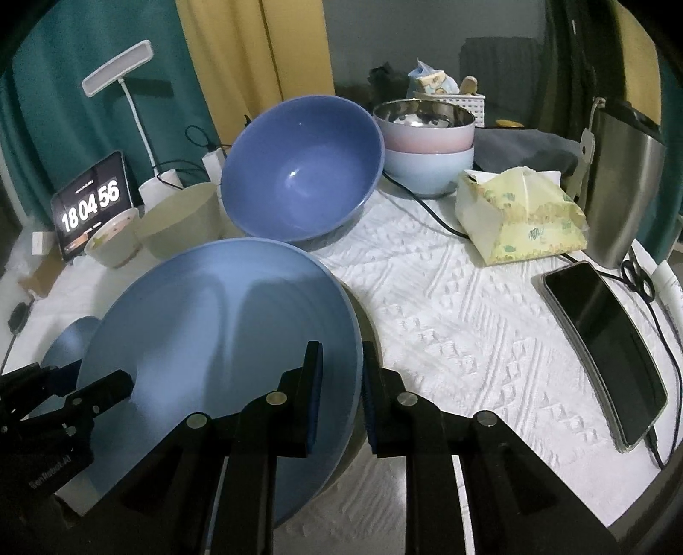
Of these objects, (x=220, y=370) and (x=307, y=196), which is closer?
(x=220, y=370)

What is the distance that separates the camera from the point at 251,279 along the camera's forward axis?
182 mm

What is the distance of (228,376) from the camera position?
0.15m

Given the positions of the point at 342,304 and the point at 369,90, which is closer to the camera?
the point at 342,304

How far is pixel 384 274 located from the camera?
0.712 feet

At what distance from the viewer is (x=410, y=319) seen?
18.0 cm

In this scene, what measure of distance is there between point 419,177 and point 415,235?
0.07 metres

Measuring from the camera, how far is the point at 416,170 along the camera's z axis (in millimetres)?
251

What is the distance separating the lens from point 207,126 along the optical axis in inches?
16.90

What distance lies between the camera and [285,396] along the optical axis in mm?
77

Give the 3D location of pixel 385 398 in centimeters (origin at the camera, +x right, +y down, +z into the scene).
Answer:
(1.6, 4.0, 8.0)

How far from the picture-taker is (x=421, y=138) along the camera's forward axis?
8.70 inches

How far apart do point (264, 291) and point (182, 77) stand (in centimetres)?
50.7

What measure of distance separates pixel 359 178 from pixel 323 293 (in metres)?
0.16

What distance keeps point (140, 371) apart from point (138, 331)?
0.03m

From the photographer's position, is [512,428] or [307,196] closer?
[512,428]

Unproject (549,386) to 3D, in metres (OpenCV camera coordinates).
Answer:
(0.136, 0.070, 0.117)

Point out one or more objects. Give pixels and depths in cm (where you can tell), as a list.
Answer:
- lamp (118, 68)
- steel flask (619, 183)
- cream plate (369, 337)
- big purple-blue bowl (298, 170): 29.2 cm
- phone (606, 350)
- tissue pack (516, 214): 16.9 cm
